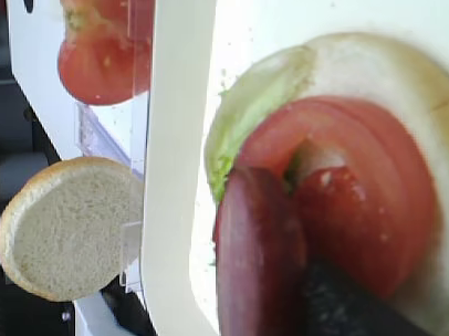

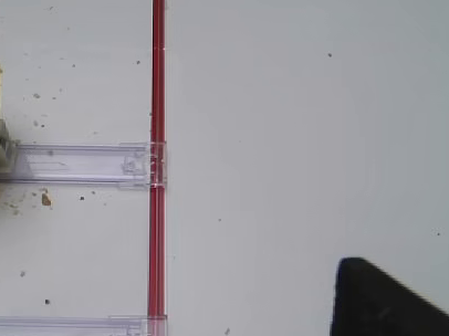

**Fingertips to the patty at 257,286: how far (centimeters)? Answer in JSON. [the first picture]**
{"result_cm": 2.4}

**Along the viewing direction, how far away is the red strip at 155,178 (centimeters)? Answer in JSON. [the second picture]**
{"result_cm": 40.4}

